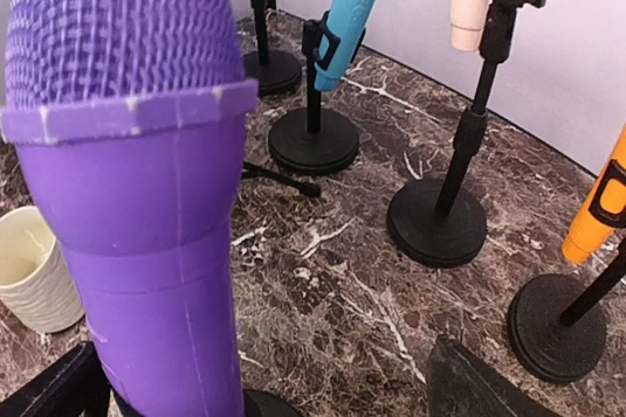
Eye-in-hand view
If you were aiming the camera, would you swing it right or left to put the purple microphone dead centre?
Left.
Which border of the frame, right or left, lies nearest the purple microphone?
Left.
